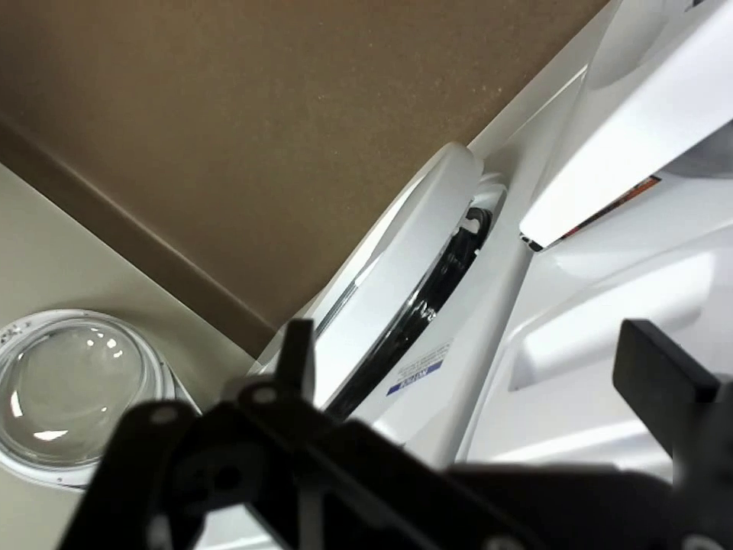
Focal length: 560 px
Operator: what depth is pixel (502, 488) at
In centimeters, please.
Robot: 9.2cm
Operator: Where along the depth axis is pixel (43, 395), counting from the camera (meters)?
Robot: 1.493m
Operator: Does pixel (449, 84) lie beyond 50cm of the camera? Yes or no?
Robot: Yes
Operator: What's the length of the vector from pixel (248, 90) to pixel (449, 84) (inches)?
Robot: 19.7in
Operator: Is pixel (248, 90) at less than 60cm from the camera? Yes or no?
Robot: No
